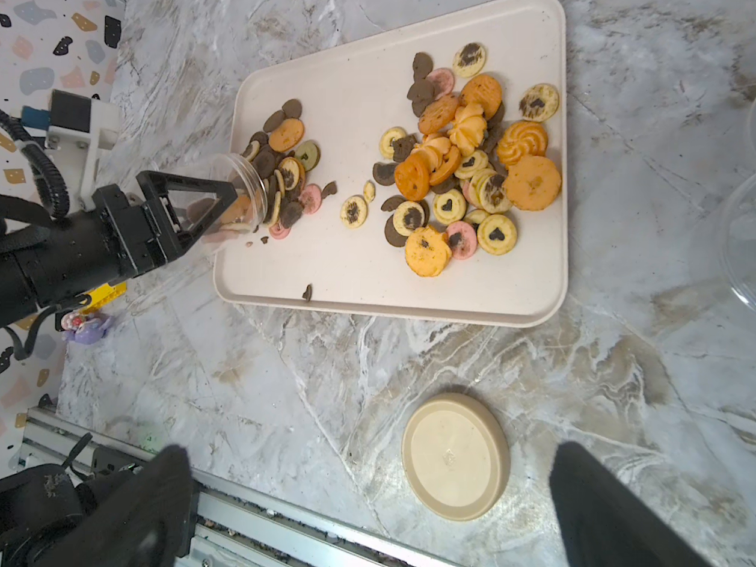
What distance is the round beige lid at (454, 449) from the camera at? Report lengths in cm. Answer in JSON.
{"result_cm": 31}
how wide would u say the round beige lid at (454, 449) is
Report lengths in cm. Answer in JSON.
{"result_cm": 8}
